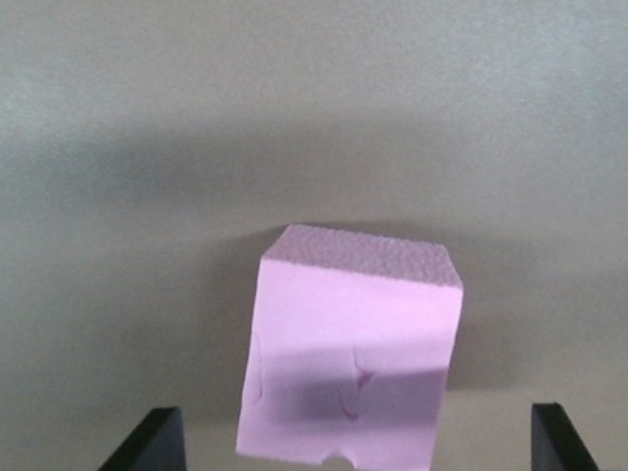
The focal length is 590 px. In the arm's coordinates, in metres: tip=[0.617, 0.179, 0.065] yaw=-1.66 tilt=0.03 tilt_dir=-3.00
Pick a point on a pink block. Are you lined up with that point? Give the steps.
Pink block: pixel (355, 316)
Going straight down, the gripper lands at: (362, 386)
Error right in the image ≈ -0.002 m
Error up in the image ≈ 0.023 m
Image right, in the arm's axes = (cos(yaw), sin(yaw)) = (cos(-1.66), sin(-1.66)) = (-0.089, -0.996)
Image up, in the arm's axes = (-sin(yaw), cos(yaw)) = (0.996, -0.089)
Move = error right * image right + error up * image up = -0.002 * (-0.089, -0.996) + 0.023 * (0.996, -0.089) = (0.023, 0.000) m
Target = tip + move = (0.617, 0.179) + (0.023, 0.000) = (0.640, 0.179) m
Distance to move = sqrt(0.023^2 + 0.000^2) = 0.023 m
Lined up (within 0.02 m)? 0.023 >= 0.02, so no
